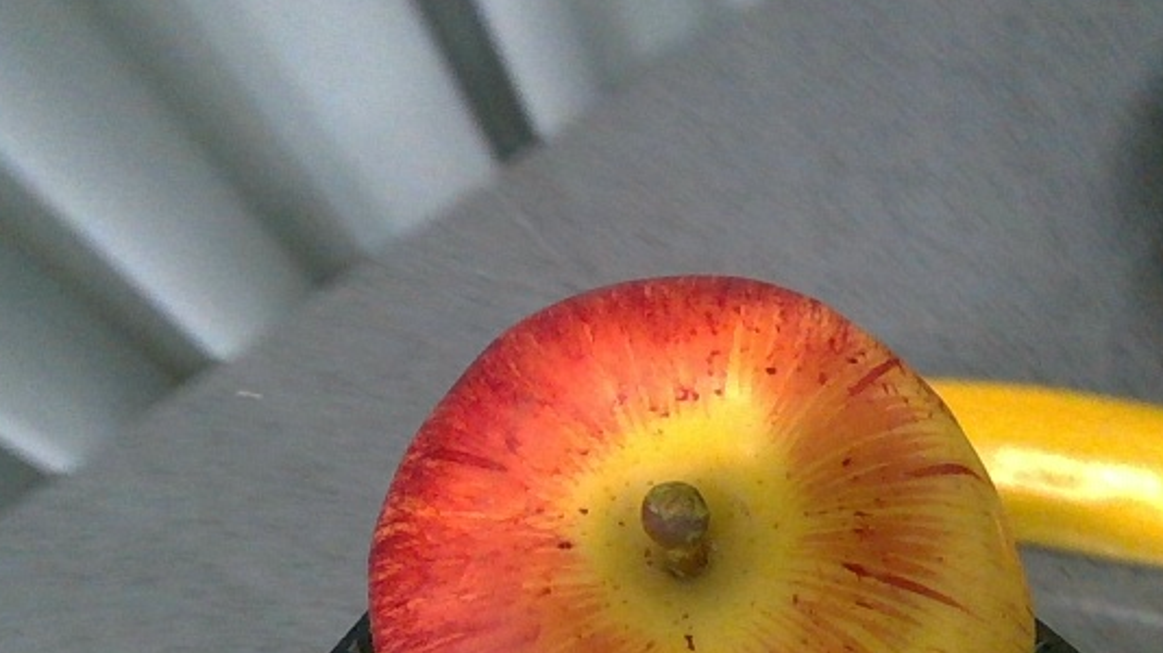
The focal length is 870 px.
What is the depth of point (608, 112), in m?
0.399
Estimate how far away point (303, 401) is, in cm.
35.2
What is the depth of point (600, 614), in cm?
7.6
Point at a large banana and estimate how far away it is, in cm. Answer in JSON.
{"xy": [1096, 475], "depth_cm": 20.1}
